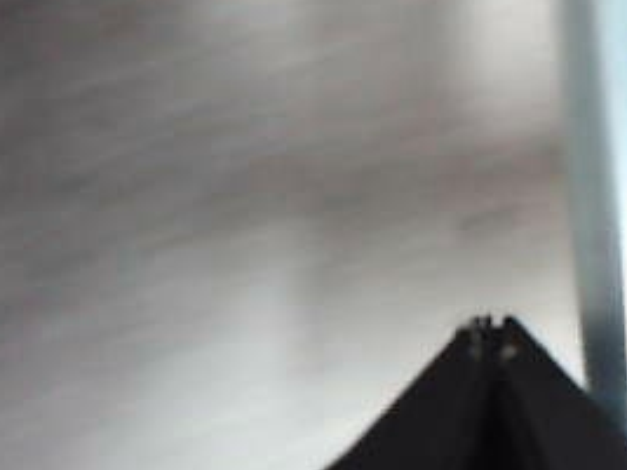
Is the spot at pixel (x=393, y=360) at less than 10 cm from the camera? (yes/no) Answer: no
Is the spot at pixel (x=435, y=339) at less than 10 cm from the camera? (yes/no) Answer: no
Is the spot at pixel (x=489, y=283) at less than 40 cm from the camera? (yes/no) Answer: yes
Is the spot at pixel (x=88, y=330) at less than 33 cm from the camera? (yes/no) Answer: yes
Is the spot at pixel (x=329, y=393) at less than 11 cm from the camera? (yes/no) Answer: no
